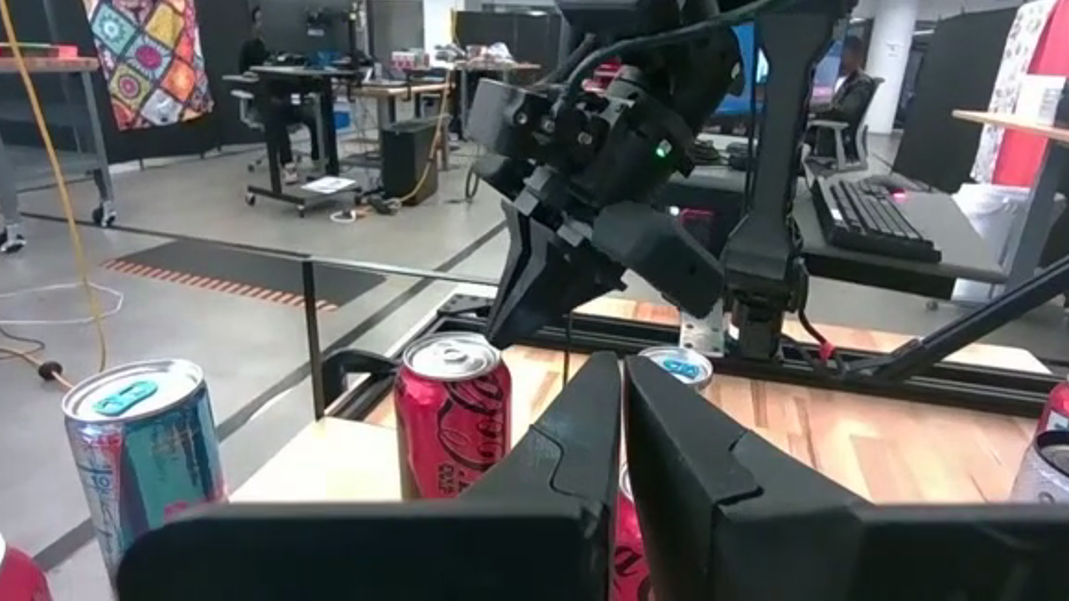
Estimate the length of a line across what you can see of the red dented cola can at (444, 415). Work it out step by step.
Actual size ≈ 6.2 cm
Edges: (397, 415), (509, 415)
Size in pixels = 509 - 397 = 112 px
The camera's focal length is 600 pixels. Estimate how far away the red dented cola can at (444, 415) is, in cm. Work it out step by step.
Distance = focal length · actual size / size in pixels = 600 · 6.2 / 112 = 33.2 cm
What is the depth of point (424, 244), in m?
3.605
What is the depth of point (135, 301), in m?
2.687
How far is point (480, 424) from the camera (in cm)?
33.3
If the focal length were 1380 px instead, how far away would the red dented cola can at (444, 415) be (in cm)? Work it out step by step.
Distance = focal length · actual size / size in pixels = 1380 · 6.2 / 112 = 76.4 cm
